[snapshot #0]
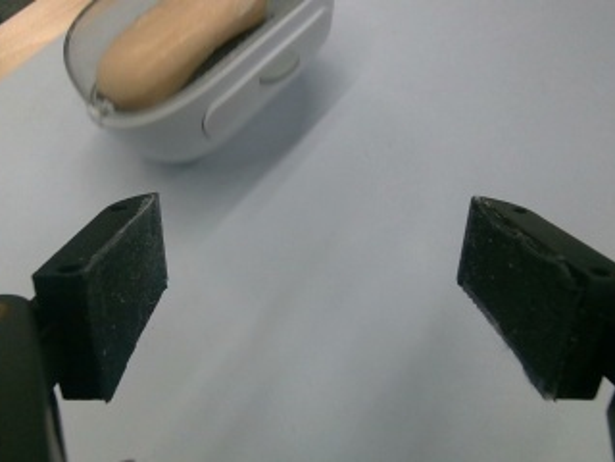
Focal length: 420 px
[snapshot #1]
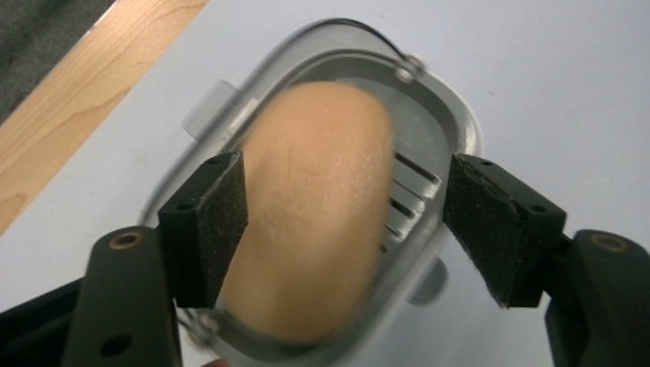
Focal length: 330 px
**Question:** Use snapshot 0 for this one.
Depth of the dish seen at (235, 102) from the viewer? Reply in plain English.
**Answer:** 17.4 centimeters or so.

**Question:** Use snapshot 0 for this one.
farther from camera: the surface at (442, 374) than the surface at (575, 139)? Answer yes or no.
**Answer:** No.

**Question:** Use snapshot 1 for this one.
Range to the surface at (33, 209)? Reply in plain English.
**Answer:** Approximately 17.2 centimeters.

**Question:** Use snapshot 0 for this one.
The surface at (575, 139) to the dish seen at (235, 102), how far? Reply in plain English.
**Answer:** ~18.5 centimeters

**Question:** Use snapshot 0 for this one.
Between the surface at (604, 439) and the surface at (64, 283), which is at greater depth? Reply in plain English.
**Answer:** The surface at (604, 439) is farther.

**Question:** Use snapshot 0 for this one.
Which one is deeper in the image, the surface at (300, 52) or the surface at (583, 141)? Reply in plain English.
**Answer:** The surface at (583, 141) is more distant.

